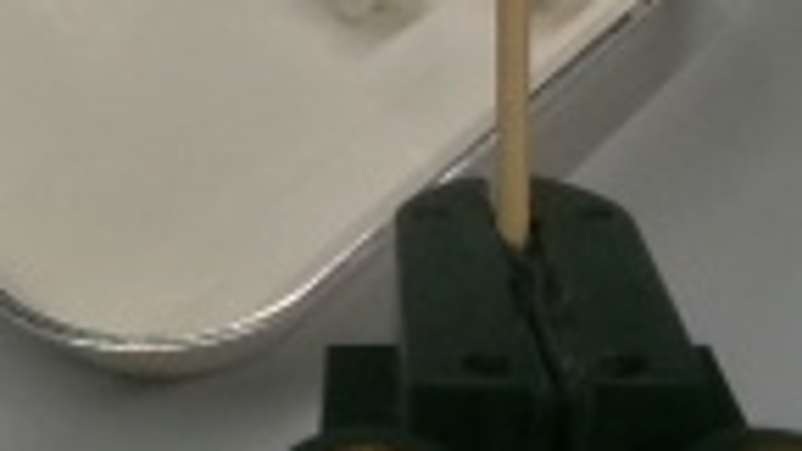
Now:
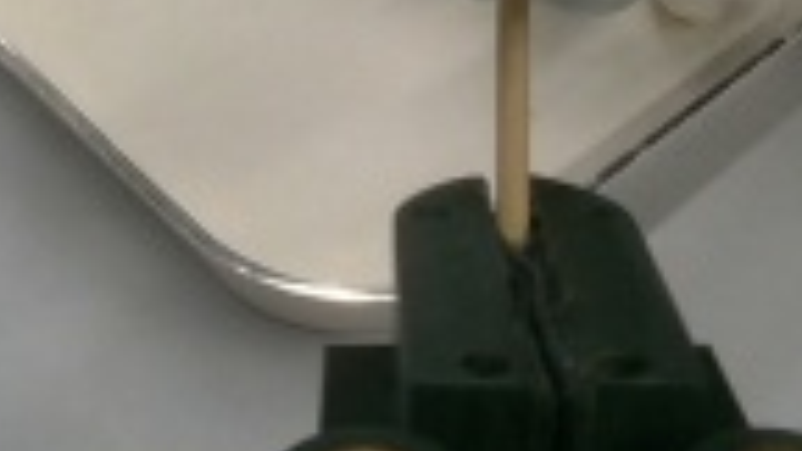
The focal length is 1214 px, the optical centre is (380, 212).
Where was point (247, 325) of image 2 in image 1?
[79, 382]
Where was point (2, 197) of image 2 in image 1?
out of view
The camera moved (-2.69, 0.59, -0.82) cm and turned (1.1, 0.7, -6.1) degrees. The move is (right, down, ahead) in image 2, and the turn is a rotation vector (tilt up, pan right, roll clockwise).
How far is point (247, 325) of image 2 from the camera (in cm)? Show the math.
Match in image 1: (79, 382)
Lens distortion: small
With the camera's turn undone = (79, 382) rotated by (-1.1, -0.7, 6.1) degrees = (45, 372)
Shift in x = 45 - 247 = -202 px
Pixels from centre = 45 - 380 = -335 px
Depth = (focal length * move right - pixels from centre * move ahead) / shift = (1214 * (-2.69) - (-335) * (-0.82)) / (-202) = (-3265.66 - 274.7) / (-202) = -3540.36 / (-202) = 17.5 cm
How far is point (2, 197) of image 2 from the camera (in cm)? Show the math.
Match in image 1: out of view, so can't triangulate
Depth ~ 18.4 cm
